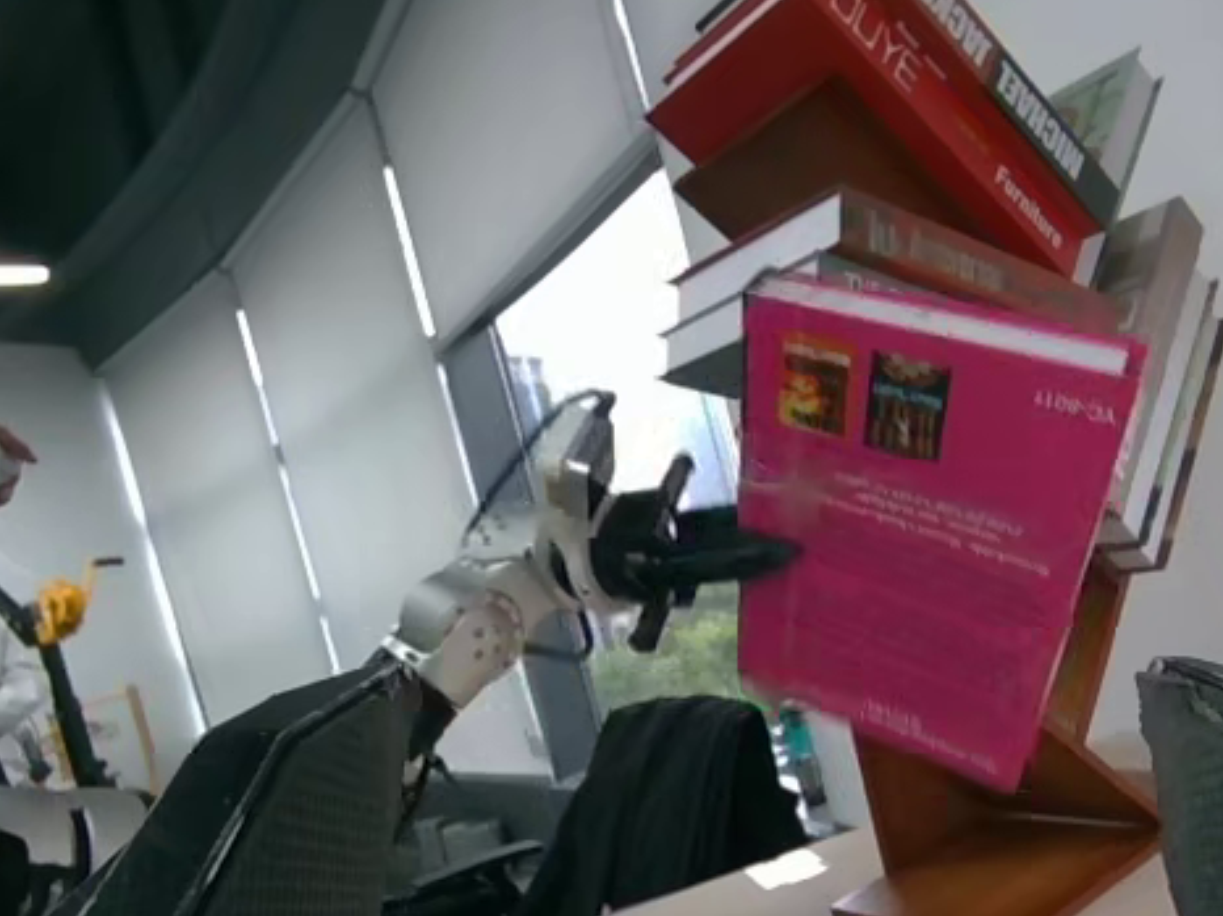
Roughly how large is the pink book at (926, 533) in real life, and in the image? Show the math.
True span: about 16.2 cm
Edges: (744, 492), (1085, 569)
Span in pixels = sqrt((1085 - 744)^2 + (569 - 492)^2) = 350 px
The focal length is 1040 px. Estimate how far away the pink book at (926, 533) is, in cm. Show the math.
Depth = focal length * true span / span in pixels = 1040 * 16.2 / 350 = 48.1 cm
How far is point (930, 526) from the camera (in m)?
0.459
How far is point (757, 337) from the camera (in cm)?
47.3
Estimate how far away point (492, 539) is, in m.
0.585
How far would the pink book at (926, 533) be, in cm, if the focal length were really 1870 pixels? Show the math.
Depth = focal length * true span / span in pixels = 1870 * 16.2 / 350 = 86.6 cm
